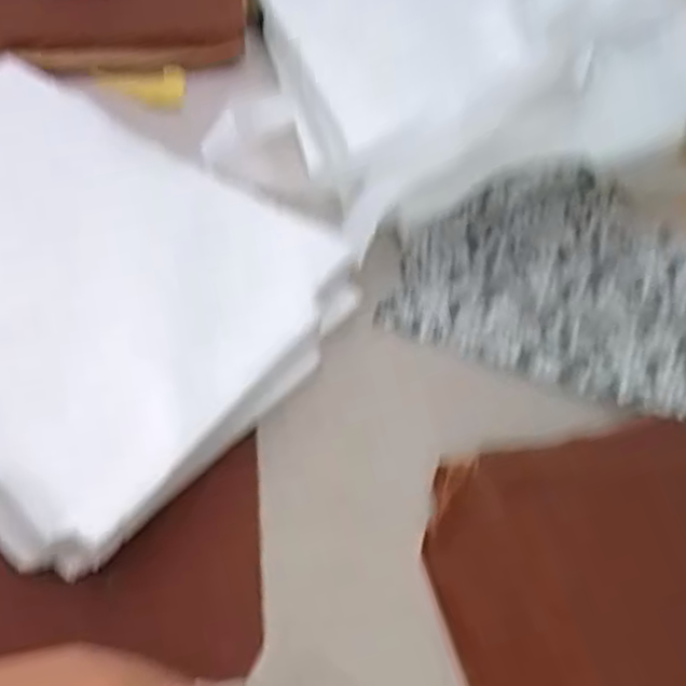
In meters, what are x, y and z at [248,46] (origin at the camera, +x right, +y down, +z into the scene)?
(-0.060, -0.187, 0.532)

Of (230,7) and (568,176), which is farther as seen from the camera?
(230,7)

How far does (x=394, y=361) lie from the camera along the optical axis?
0.403 metres

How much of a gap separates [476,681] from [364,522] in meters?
0.072

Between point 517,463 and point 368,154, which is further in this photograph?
point 368,154

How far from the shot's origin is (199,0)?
1.723 feet

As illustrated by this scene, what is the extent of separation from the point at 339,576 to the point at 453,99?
24.0 cm

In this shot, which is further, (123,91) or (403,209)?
(123,91)

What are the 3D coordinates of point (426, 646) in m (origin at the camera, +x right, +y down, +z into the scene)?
(0.030, 0.113, 0.315)

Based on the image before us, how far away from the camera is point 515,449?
37.1 cm

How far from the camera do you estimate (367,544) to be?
1.112 feet

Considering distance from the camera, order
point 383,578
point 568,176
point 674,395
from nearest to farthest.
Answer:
point 383,578
point 674,395
point 568,176

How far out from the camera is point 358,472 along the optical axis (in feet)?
1.184

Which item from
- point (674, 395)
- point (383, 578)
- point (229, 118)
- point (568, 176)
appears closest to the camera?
point (383, 578)

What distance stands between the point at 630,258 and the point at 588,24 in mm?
120

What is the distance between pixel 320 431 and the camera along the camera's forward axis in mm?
371

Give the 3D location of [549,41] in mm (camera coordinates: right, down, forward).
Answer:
(101, -150, 441)

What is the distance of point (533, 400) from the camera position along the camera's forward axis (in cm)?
39.4

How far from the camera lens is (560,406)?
391 mm

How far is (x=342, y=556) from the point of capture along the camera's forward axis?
0.334 m

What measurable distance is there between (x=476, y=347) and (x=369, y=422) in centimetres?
6.9

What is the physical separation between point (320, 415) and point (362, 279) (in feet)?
0.258

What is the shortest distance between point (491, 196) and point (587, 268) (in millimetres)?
66
